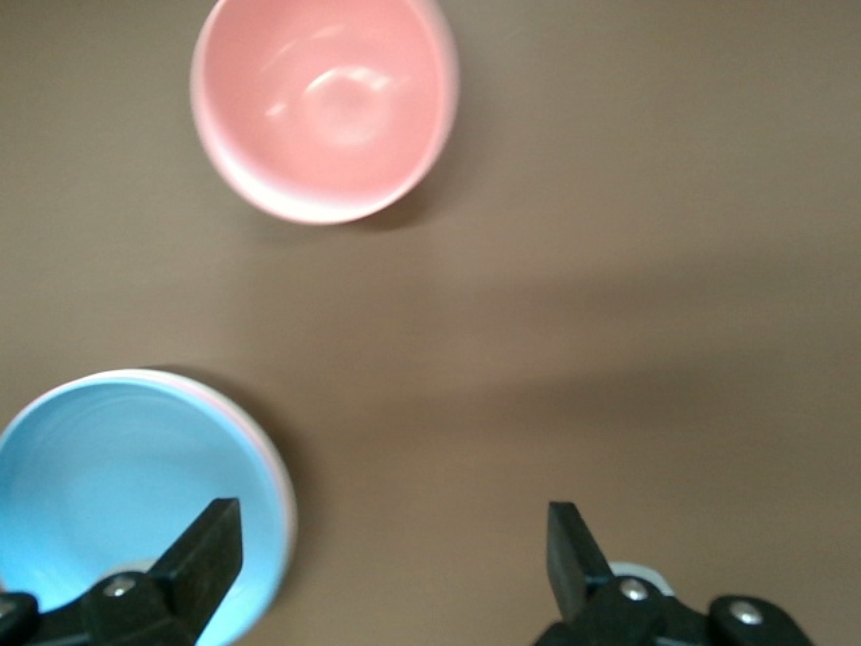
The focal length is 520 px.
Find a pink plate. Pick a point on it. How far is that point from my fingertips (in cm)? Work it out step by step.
Where the fingertips would meet: pixel (399, 514), depth ≈ 16.4 cm
Pink plate: pixel (324, 100), depth ≈ 31.7 cm
Forward = object depth - fingertip depth = 31.7 - 16.4 = 15.3 cm
Right of the fingertips ≈ -5.6 cm
Down from the fingertips ≈ -19.7 cm
Distance = sqrt(forward^2 + right^2 + down^2) = sqrt(15.3^2 + (-5.6)^2 + (-19.7)^2) = 25.6 cm
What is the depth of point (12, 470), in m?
0.340
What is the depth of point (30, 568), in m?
0.356
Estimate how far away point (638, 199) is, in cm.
31.9
